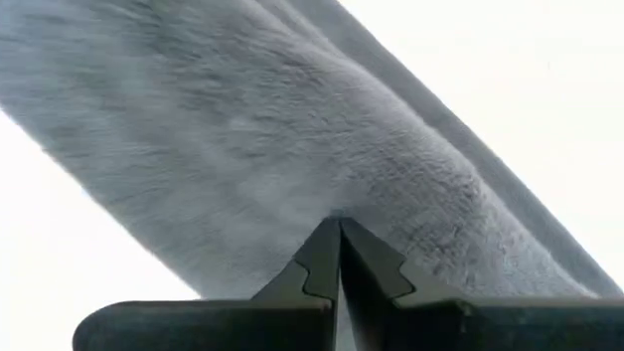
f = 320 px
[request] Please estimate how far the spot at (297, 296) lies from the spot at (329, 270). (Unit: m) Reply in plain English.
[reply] A straight line from the spot at (297, 296) to the spot at (329, 270) would be 0.012 metres long.
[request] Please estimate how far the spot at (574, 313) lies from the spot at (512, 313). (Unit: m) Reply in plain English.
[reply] A straight line from the spot at (574, 313) to the spot at (512, 313) would be 0.007 metres long.
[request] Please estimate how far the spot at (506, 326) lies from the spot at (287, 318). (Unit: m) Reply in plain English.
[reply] A straight line from the spot at (506, 326) to the spot at (287, 318) would be 0.024 metres long.
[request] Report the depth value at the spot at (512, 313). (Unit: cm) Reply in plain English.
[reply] The z-distance from the camera to the spot at (512, 313) is 3.5 centimetres.
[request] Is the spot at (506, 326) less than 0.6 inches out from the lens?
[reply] Nope
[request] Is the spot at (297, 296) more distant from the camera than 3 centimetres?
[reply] Yep
